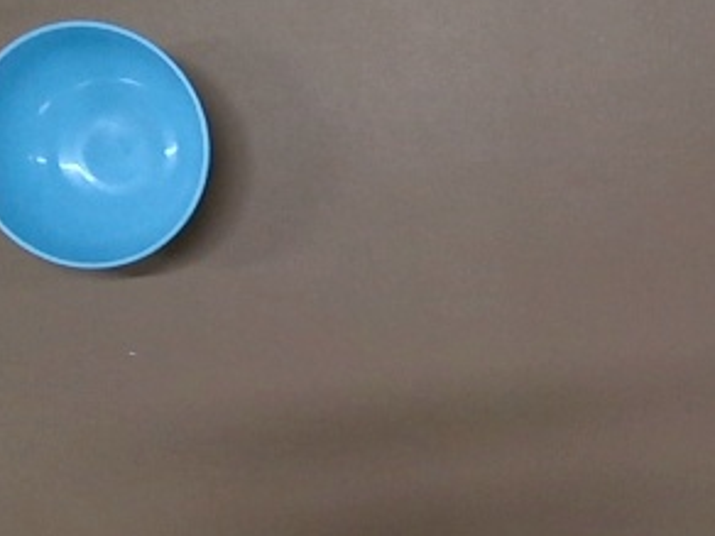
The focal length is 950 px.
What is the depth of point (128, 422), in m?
0.59
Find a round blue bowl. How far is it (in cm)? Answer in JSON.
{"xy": [89, 143], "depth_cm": 55.9}
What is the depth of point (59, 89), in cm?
54.4
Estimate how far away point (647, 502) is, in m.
0.60
